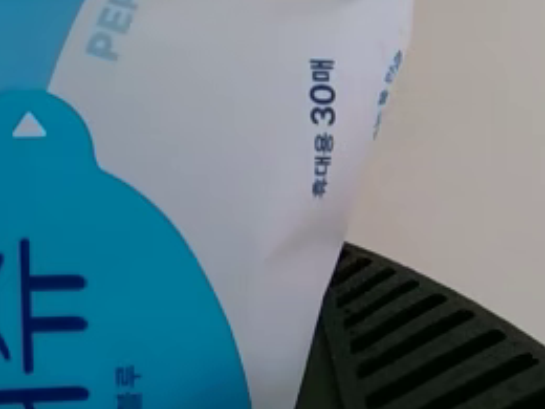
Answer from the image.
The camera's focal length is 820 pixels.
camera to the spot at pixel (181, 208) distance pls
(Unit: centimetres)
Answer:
I'd estimate 8.4 centimetres.
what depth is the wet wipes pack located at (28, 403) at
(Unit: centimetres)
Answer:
The wet wipes pack located at (28, 403) sits about 8.1 centimetres away.
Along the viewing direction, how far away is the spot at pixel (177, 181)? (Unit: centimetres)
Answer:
8.4 centimetres.
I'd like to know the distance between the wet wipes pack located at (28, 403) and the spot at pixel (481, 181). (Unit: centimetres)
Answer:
Around 11.5 centimetres, point to point.
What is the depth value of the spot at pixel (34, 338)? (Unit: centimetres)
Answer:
It's 8.1 centimetres away.
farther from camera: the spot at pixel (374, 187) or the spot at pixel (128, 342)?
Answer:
The spot at pixel (374, 187) is deeper.
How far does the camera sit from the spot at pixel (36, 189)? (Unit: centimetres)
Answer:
Around 8.0 centimetres.
